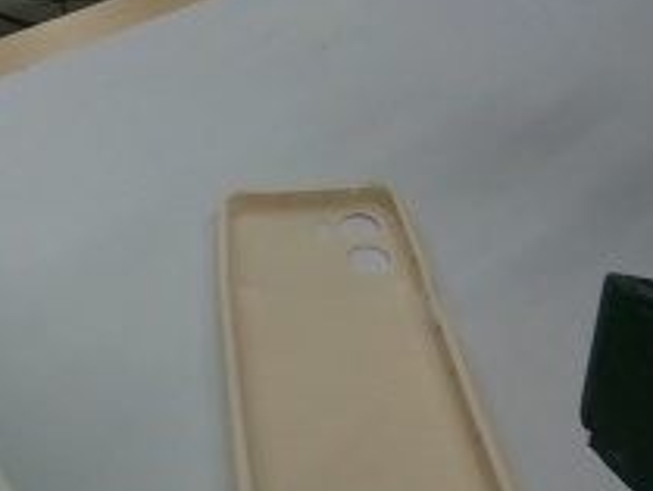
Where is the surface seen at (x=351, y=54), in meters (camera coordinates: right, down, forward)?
(0.014, -0.120, 0.438)

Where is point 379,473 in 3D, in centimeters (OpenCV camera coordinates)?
(1.6, 7.3, 22.1)

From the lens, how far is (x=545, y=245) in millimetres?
314

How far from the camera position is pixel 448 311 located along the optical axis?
27.8 cm

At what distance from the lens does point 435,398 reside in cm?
24.5

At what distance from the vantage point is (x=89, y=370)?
0.238m

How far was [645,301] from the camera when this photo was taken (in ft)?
0.285

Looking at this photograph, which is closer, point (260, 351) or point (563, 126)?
point (260, 351)

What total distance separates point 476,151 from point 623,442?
28.6 cm

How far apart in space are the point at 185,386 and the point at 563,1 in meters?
0.413

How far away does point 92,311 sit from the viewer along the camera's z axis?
25.9 centimetres

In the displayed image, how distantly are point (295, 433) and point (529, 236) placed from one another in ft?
0.488

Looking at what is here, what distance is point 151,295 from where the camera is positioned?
269 millimetres

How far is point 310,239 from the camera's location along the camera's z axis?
0.302m

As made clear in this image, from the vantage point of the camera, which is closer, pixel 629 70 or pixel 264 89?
pixel 264 89

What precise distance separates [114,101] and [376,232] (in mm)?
178

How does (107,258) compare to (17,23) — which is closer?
(107,258)
